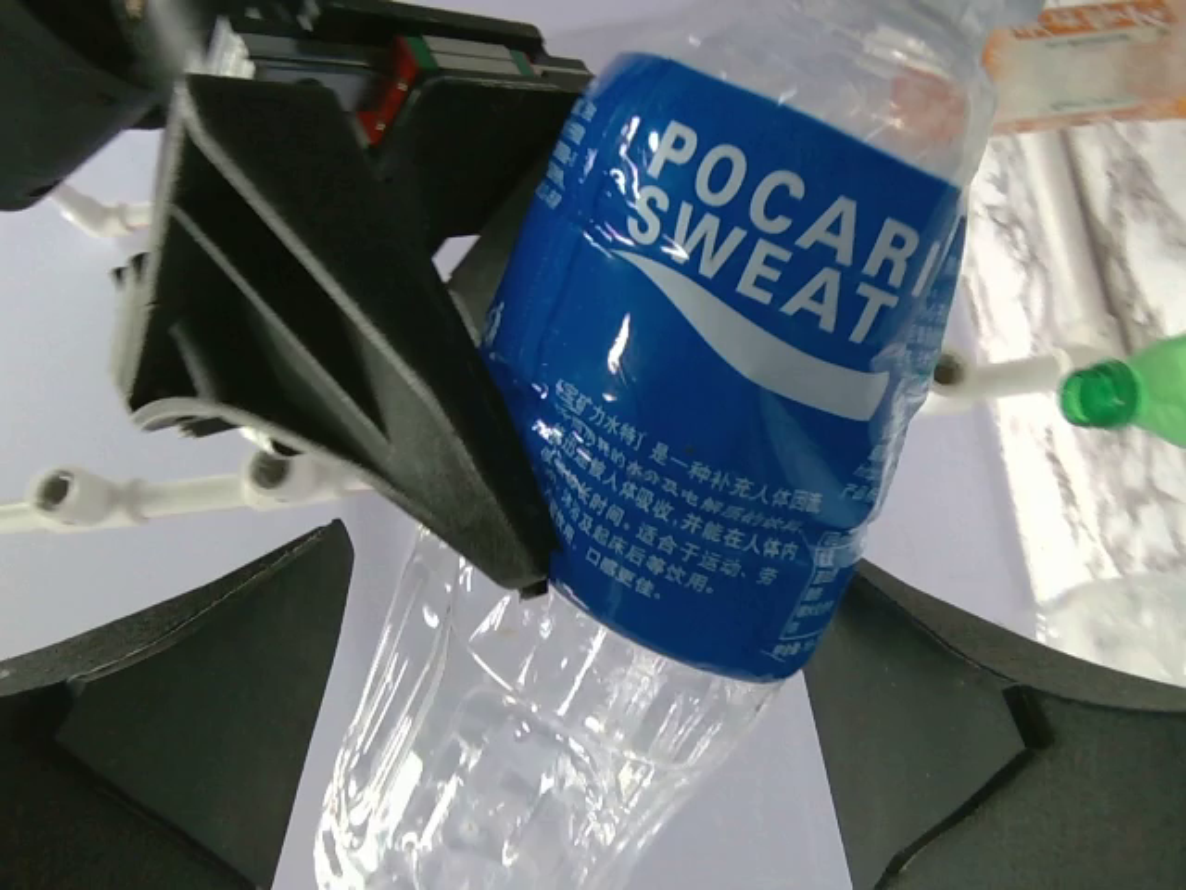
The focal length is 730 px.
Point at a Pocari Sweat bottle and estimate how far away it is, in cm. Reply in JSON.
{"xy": [718, 316], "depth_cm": 8.6}
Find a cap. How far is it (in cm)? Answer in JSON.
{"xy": [1101, 397], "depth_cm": 31.7}
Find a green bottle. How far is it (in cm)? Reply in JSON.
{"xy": [1138, 390], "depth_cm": 31.1}
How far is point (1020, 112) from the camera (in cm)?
38.9
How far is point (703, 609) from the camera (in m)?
0.095
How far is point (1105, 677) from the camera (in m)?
0.075
